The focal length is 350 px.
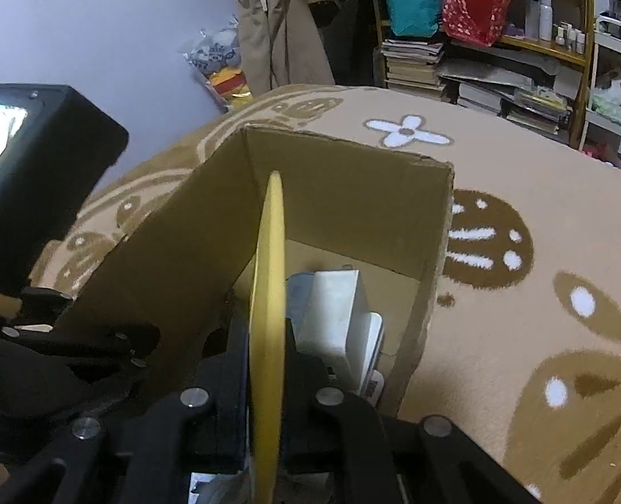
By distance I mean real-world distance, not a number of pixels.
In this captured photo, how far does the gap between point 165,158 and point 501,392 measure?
49.4cm

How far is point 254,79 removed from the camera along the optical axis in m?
1.09

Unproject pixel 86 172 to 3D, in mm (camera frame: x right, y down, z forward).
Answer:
(-57, -21, 75)

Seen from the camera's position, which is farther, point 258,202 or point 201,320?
point 258,202

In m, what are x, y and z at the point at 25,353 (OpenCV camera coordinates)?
(-0.089, 0.034, 0.081)

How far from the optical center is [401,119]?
1.408ft

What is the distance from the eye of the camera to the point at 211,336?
24.1cm

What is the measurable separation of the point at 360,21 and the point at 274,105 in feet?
2.54

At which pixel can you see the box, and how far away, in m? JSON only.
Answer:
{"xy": [351, 185], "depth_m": 0.225}

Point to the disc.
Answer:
[269,316]

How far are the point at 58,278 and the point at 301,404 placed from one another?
36.5cm

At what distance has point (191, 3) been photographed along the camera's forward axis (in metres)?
0.98

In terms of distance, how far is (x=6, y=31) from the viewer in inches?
22.71

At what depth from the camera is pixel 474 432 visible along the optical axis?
17.9cm

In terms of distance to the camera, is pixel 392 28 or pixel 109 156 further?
pixel 392 28

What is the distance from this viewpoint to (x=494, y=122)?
41.4 centimetres

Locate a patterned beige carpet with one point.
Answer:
(573,316)

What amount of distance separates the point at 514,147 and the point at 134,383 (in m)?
0.44

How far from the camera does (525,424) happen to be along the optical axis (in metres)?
0.17

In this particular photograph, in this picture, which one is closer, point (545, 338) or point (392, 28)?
point (545, 338)
